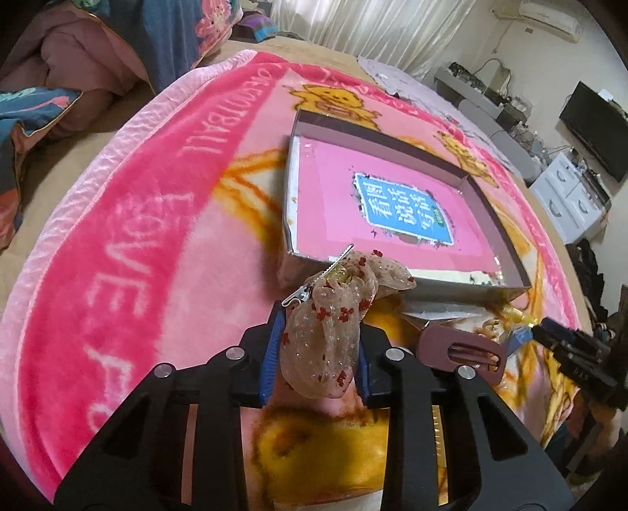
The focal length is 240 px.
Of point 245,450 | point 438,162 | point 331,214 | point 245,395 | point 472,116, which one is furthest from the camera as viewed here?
point 472,116

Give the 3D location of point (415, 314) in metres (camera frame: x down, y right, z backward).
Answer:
(0.049, 0.079, -0.172)

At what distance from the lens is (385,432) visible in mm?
117

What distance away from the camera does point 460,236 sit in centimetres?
26.9

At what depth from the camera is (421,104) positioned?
653mm

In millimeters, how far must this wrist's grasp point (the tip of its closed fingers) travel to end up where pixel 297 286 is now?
33

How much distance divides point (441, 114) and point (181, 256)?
0.935 meters

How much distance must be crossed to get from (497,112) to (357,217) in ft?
8.400

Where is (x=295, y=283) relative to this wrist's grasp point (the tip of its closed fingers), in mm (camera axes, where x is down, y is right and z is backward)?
(-13, -11, -27)

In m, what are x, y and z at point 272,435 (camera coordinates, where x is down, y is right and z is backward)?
(0.101, -0.022, -0.103)

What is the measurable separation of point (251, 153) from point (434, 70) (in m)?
3.101

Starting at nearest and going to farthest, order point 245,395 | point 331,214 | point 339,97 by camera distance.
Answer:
point 245,395 → point 331,214 → point 339,97

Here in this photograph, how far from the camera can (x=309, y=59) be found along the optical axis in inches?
27.95

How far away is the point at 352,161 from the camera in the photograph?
0.953 ft

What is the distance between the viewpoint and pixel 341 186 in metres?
0.250

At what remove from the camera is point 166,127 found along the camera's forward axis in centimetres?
23.8

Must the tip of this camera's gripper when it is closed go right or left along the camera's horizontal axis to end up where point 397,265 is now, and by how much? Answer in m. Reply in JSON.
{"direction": "right", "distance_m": 0.046}

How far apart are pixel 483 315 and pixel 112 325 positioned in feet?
1.069

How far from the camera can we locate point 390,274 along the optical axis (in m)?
0.123

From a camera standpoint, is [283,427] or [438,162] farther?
[438,162]

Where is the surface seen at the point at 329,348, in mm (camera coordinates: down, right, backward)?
(39, 7, -91)

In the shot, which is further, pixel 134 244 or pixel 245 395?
pixel 134 244

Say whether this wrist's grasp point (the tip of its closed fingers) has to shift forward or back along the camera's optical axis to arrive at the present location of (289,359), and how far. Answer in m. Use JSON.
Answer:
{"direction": "back", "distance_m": 0.032}

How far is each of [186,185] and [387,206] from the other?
0.672 feet

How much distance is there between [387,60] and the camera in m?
1.969

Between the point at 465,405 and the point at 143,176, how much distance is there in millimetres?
278

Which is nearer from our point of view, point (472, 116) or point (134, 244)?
point (134, 244)
